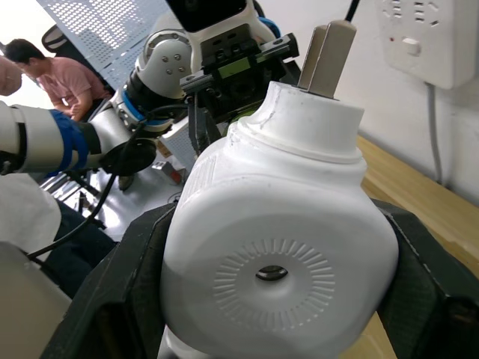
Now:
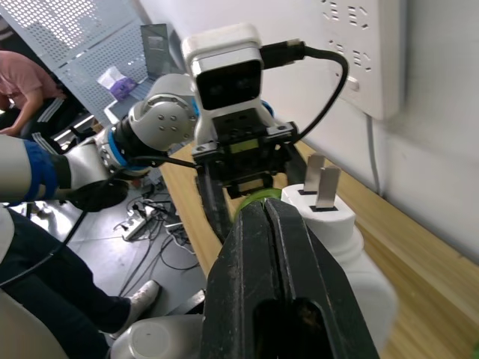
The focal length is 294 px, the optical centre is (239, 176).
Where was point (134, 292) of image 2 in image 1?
hidden
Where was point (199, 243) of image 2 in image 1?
hidden
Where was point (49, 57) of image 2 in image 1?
[95, 59]
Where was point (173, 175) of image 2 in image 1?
hidden
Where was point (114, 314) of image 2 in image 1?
hidden
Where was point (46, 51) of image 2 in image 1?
[92, 53]
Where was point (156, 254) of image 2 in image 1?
hidden
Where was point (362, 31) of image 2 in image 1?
out of view
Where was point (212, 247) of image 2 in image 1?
hidden
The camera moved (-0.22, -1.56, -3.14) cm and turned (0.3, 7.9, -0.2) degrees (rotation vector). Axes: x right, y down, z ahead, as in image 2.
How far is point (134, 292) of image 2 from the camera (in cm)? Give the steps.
Same point in image 1: hidden, so can't triangulate
Depth ≈ 137.2 cm
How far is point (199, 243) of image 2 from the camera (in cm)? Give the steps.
Same point in image 1: hidden, so can't triangulate
Depth ≈ 51.7 cm
